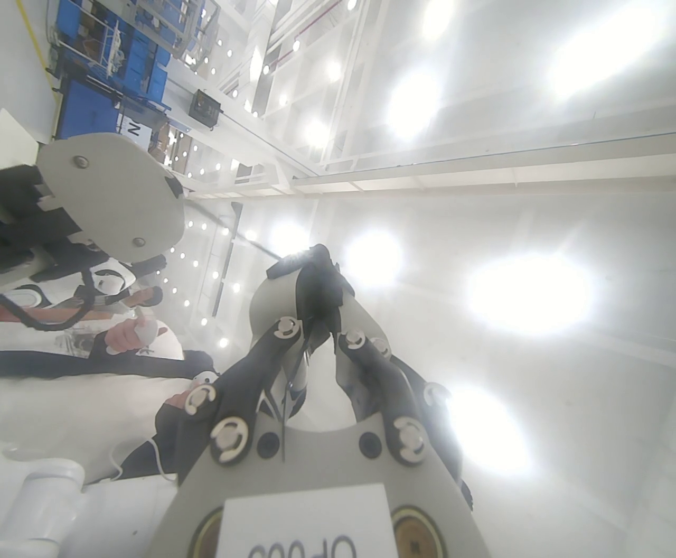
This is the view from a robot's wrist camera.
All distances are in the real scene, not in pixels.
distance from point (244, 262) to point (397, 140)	160in
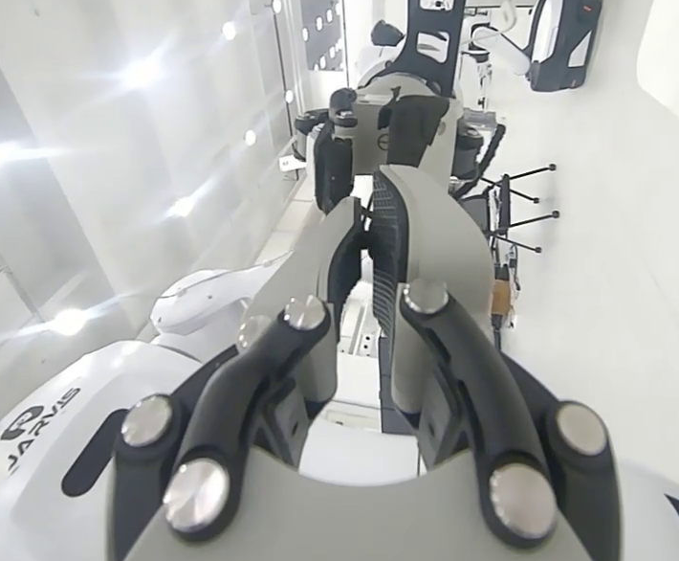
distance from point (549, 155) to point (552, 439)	146in
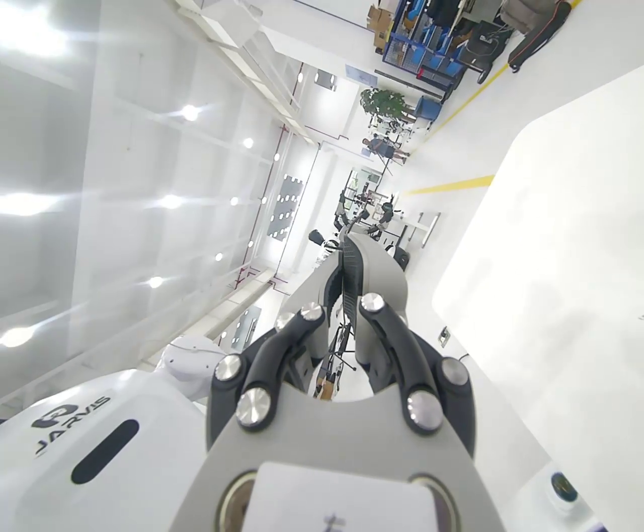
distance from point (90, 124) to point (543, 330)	217in
